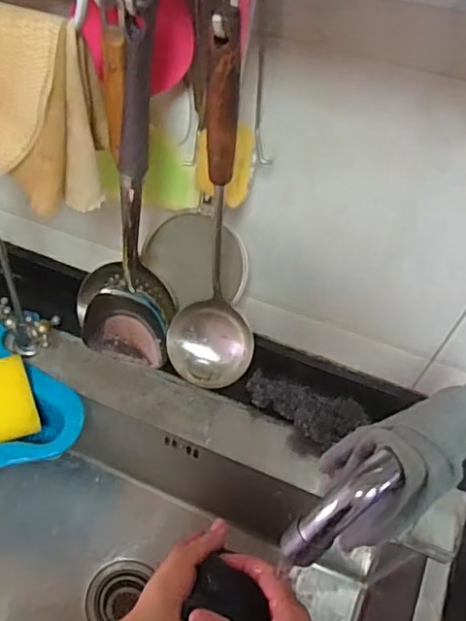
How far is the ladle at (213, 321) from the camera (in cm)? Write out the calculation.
Edge pixels: (213, 11), (213, 392)
Actual size ≈ 31.6 cm
Size in pixels = 392 − 11 = 381 px
Focal length ≈ 590 px
Distance from the camera = focal length × actual size ÷ size in pixels = 590 × 31.6 ÷ 381 = 48.9 cm
